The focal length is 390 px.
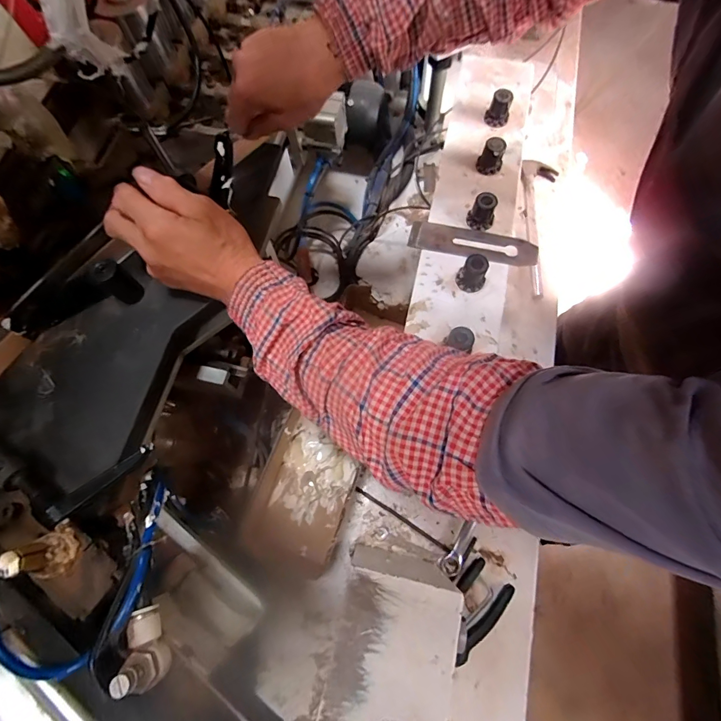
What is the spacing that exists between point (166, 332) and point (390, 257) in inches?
19.14

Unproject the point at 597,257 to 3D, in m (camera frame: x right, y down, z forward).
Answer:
(0.969, -0.420, 1.576)

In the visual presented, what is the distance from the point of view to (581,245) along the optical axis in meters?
1.599

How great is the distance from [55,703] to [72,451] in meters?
0.178

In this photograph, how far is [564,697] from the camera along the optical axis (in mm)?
991

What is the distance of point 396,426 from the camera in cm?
25.1

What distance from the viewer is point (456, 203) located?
1.803ft

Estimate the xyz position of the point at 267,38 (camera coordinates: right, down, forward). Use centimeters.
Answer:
(-8.5, -29.5, 35.2)

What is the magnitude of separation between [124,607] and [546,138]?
1.012m

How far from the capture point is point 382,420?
10.48 inches

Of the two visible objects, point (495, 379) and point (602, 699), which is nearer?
point (495, 379)

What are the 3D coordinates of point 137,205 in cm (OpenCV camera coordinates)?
(-18.3, -12.7, 31.6)

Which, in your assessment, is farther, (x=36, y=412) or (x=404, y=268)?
(x=404, y=268)

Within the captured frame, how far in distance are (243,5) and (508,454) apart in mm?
751

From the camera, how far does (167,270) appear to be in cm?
33.7

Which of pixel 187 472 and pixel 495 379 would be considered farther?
pixel 187 472

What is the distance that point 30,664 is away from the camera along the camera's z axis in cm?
22.6

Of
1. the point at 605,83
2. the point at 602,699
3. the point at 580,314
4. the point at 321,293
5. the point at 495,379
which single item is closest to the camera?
the point at 495,379

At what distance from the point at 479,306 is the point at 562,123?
0.619 m

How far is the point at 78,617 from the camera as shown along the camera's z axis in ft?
0.809

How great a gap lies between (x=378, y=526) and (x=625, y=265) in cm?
153.0

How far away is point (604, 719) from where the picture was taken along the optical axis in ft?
3.097

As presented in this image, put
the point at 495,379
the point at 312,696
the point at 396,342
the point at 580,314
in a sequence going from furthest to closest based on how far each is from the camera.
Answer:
the point at 580,314, the point at 312,696, the point at 396,342, the point at 495,379
